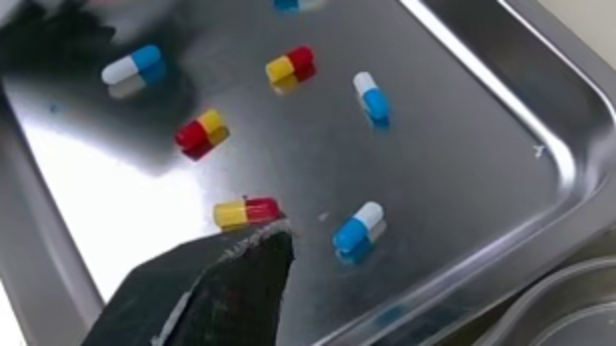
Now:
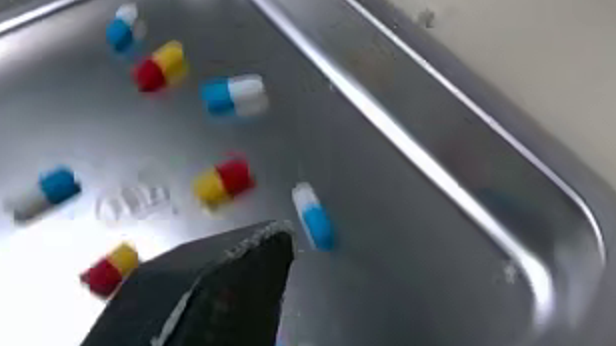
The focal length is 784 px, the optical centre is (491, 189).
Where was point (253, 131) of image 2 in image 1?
[315, 23]
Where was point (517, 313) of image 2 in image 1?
[544, 183]
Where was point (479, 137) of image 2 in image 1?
[516, 38]
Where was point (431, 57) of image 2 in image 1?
out of view
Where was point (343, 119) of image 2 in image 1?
[394, 18]
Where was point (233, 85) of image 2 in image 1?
out of view
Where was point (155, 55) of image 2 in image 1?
out of view
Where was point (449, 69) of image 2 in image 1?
out of view
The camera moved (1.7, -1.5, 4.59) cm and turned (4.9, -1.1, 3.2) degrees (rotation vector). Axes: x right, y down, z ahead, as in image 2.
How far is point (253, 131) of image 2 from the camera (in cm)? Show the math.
Same point in image 1: (315, 23)
Lens distortion: small
Without the rotation = (315, 23) rotated by (-4.9, 1.1, -3.2) degrees = (326, 102)
Disparity in x = 326 - 253 = 73 px
Pixels from centre = 326 - 491 = -165 px
Depth = (focal length * move right - pixels from centre * move ahead) / disparity = (784 * 1.7 - (-165) * 4.59) / 73 = (1332.8 - (-757.35)) / 73 = 2090.15 / 73 = 28.6 cm
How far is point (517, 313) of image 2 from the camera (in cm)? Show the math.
Same point in image 1: (544, 183)
Lens distortion: small
Without the rotation = (544, 183) rotated by (-4.9, 1.1, -3.2) degrees = (561, 247)
Disparity in y = 247 - 313 = -66 px
Pixels from centre = 247 - 189 = 58 px
Depth = (focal length * move down - pixels from centre * move ahead) / disparity = (784 * (-1.5) - 58 * 4.59) / (-66) = (-1176 - 266.22) / (-66) = -1442.22 / (-66) = 21.9 cm
